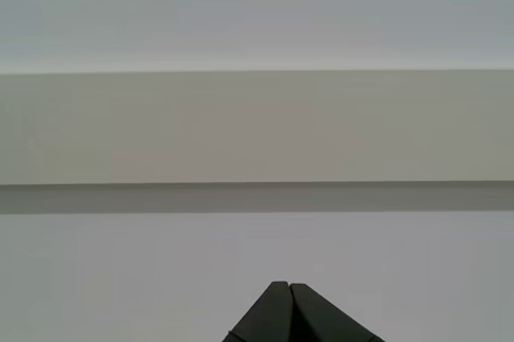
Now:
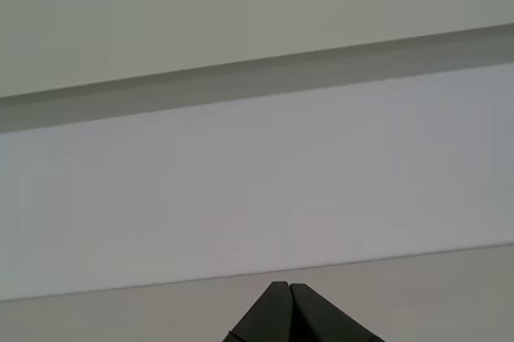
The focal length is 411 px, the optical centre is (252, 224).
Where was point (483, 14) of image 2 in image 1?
[458, 169]
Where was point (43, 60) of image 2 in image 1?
[54, 158]
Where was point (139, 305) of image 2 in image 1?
out of view
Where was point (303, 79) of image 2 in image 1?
[294, 201]
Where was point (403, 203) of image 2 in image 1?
[379, 326]
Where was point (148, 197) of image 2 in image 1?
[130, 292]
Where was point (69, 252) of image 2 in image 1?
[39, 337]
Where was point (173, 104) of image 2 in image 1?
[169, 208]
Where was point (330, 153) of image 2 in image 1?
[313, 270]
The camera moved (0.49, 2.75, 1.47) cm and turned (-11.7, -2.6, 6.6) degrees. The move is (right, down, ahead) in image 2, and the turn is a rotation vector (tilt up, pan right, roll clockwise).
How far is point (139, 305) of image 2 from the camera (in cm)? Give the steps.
Match in image 1: out of view, so can't triangulate
Depth ≈ 55.5 cm
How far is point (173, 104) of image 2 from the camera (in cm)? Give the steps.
Match in image 1: (169, 208)
Lens distortion: small
Without the rotation = (169, 208) rotated by (11.7, 2.6, -6.6) degrees = (180, 132)
Disparity in y = 132 - 104 = 28 px
Pixels from centre = 132 - 224 = -92 px
Depth = (focal length · move down - pixels from centre · move ahead) / disparity = (411 · 2.75 - (-92) · 1.47) / 28 = (1130.25 - (-135.24)) / 28 = 1265.49 / 28 = 45.2 cm
